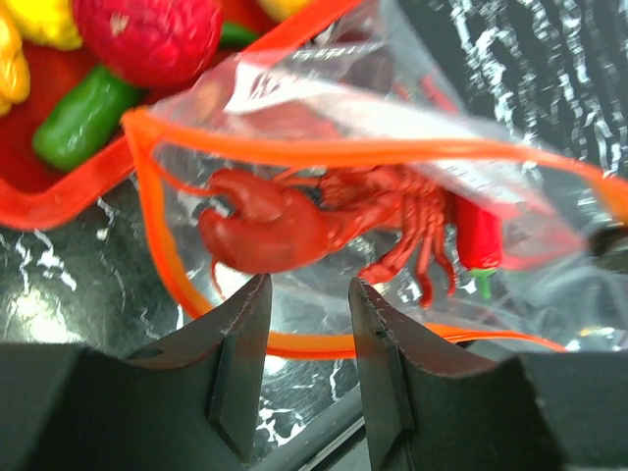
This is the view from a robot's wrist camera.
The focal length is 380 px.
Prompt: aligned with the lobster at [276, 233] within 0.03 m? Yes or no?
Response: yes

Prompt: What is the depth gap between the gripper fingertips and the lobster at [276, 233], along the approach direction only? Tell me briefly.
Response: Looking down the gripper's axis, the fingertips are behind the lobster at [276, 233] by 3.3 cm.

